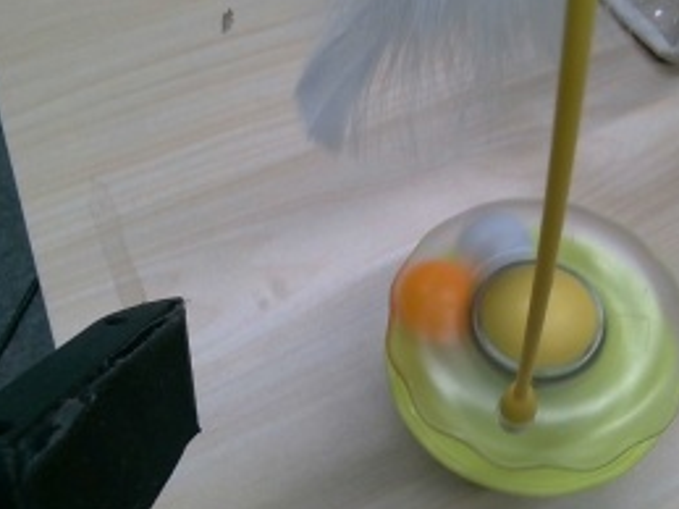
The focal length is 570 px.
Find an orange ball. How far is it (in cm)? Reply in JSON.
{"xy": [433, 287], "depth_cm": 16.2}
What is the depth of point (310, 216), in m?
0.24
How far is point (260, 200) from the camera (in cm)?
23.9
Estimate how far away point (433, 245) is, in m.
0.17
